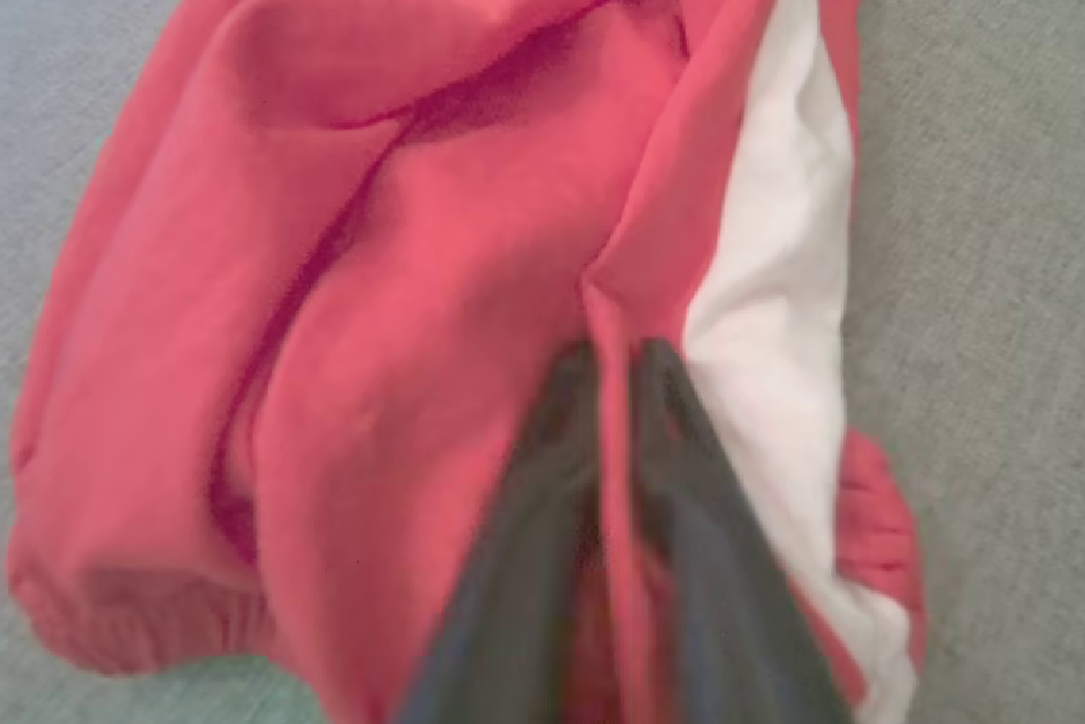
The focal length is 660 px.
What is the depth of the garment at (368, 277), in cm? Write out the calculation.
Real size ~ 13.2 cm
Edges: (53, 277), (844, 277)
Size in the image = 844 - 53 = 791 px
Depth = focal length * real size / size in the image = 660 * 13.2 / 791 = 11.0 cm
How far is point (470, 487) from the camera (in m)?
0.091
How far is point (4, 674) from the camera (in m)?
0.099
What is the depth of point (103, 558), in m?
0.085
